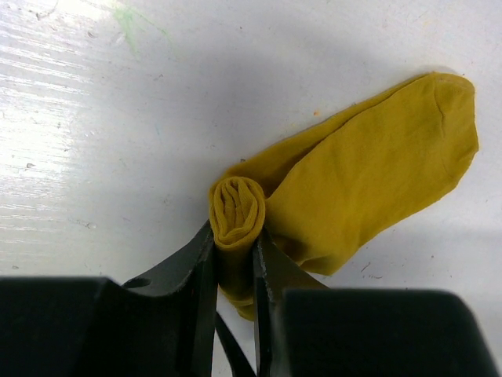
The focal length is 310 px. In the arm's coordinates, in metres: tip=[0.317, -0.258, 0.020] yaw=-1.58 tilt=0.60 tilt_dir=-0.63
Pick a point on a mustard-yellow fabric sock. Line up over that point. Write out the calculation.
Mustard-yellow fabric sock: pixel (340, 181)
Where the gripper would land: (230, 216)
Gap right in the picture: about 0.060 m
Gap up in the picture: about 0.015 m
Picture right, in the arm's axes = (cos(yaw), sin(yaw)) = (cos(-1.58), sin(-1.58)) = (-0.009, -1.000)
Picture up, in the arm's axes = (-sin(yaw), cos(yaw)) = (1.000, -0.009)
Move = gap right * picture right + gap up * picture up = 0.060 * (-0.009, -1.000) + 0.015 * (1.000, -0.009) = (0.014, -0.060) m
New position = tip + move = (0.317, -0.258) + (0.014, -0.060) = (0.331, -0.318) m
Length of the move = sqrt(0.014^2 + (-0.060)^2) = 0.062 m
Already lined up (within 0.02 m)? 0.062 >= 0.02, so no
